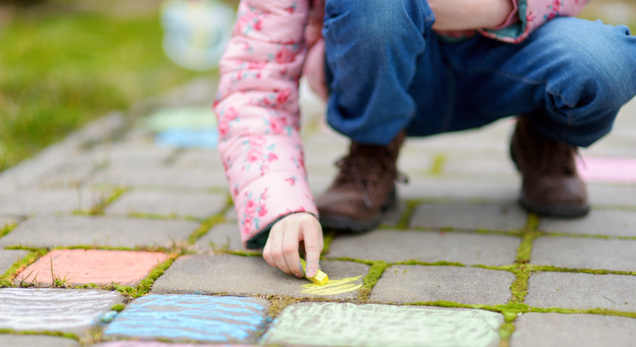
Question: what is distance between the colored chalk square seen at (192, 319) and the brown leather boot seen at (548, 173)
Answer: Approximately 55.0 cm.

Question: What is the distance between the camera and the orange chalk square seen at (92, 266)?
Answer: Roughly 115.5 cm.

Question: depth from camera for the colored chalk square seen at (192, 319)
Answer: Looks like 101.7 cm.

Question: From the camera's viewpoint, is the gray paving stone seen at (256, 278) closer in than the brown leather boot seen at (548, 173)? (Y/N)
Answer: Y.

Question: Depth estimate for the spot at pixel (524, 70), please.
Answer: Around 123.4 cm.

